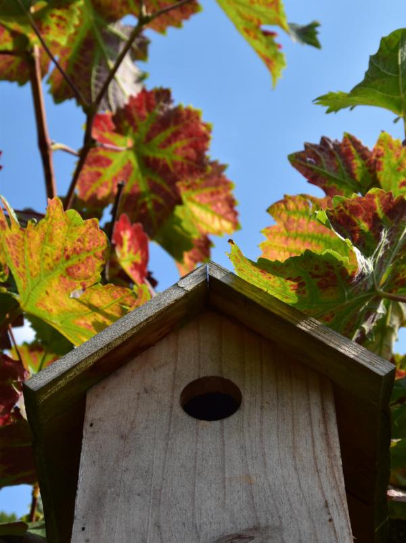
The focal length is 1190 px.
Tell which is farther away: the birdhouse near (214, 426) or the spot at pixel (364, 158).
The spot at pixel (364, 158) is further away.
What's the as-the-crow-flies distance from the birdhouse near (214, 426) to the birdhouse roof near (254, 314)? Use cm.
They're about 6.4 cm apart.
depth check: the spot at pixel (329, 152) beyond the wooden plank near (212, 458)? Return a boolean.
true
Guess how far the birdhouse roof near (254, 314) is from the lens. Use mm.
Looks like 603 mm.
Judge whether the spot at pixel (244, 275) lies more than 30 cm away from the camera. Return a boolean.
true
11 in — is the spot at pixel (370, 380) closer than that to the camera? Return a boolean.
false
